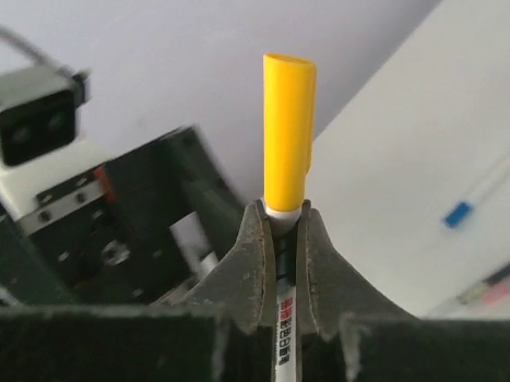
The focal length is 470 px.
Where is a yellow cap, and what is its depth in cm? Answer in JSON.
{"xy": [287, 70], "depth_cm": 11.2}
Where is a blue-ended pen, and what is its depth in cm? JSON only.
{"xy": [499, 170], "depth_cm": 53.8}
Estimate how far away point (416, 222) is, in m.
0.56
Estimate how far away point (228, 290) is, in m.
0.08
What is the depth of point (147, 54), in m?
0.67
